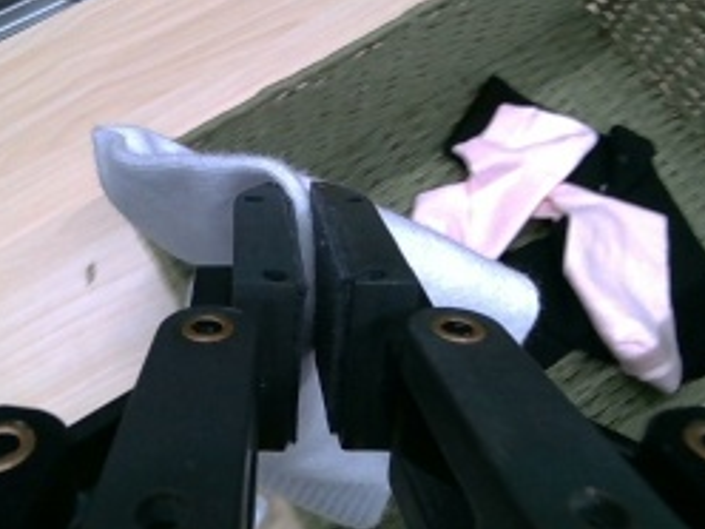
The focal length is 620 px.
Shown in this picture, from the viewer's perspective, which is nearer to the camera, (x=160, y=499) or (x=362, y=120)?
(x=160, y=499)

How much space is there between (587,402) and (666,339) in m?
0.059

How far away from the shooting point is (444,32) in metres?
0.391

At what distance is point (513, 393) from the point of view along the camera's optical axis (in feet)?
0.226

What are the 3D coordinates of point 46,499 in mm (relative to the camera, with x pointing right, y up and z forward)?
(-28, -22, 55)

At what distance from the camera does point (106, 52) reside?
18.23 inches

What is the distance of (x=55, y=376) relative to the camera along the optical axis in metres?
0.389

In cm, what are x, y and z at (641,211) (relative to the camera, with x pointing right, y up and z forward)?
(18.8, 3.6, 43.9)

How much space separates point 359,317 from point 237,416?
29mm

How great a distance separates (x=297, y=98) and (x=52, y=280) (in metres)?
0.214

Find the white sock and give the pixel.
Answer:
[171, 197]

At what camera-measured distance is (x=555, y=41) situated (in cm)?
49.1

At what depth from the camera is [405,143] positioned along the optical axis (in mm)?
455

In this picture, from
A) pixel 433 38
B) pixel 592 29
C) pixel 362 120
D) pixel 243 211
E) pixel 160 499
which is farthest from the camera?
pixel 592 29

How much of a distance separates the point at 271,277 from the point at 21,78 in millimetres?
464

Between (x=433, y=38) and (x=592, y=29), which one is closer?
(x=433, y=38)

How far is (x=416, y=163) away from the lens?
0.451 meters

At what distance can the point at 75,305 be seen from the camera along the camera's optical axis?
0.403m
